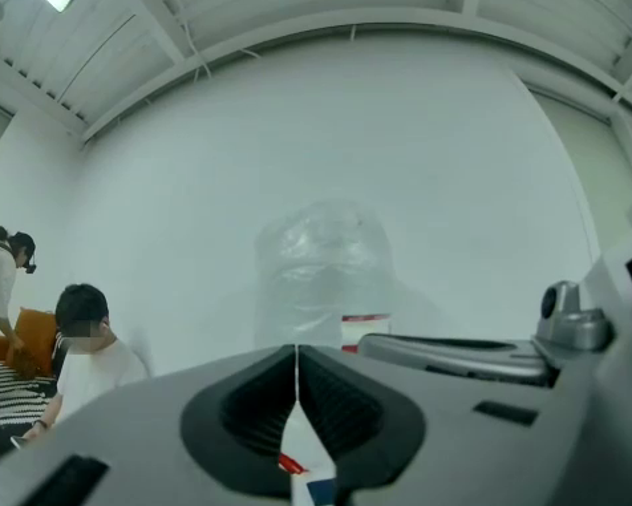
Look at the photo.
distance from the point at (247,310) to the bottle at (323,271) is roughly 41.9 cm
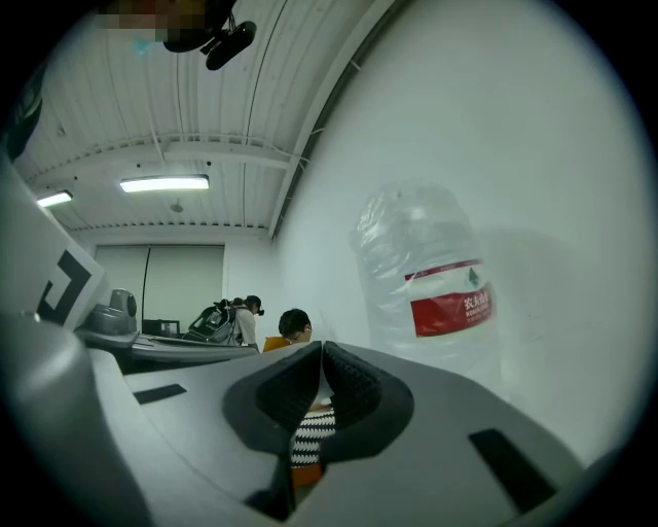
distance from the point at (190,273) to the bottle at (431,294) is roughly 347.3 cm
